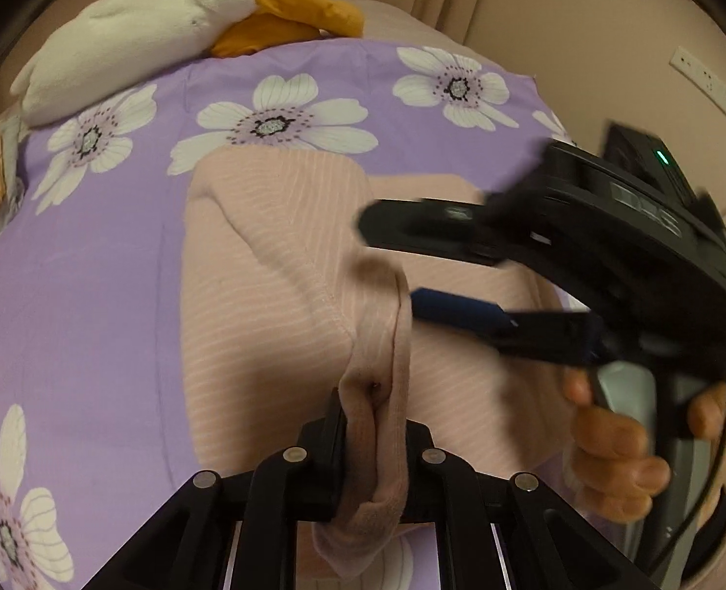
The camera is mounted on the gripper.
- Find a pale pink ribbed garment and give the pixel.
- <276, 290>
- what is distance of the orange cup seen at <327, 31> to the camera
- No orange cup in this image.
